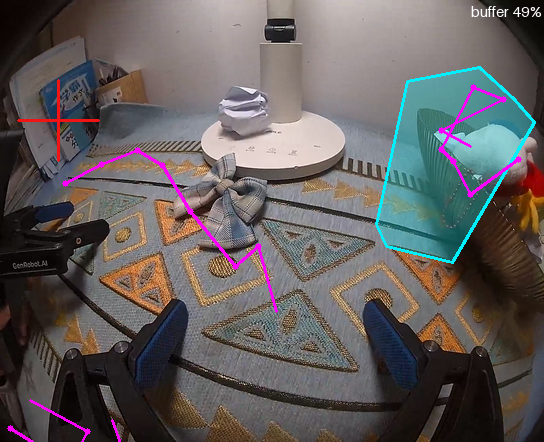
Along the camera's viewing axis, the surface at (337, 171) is 18.7 centimetres out.
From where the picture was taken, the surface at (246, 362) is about 9.4 centimetres away.
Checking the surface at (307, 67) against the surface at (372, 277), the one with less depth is the surface at (372, 277).
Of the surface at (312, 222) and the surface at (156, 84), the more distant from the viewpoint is the surface at (156, 84).
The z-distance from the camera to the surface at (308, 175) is 17.6 centimetres.
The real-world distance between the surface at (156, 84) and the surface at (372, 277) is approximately 43.4 centimetres.
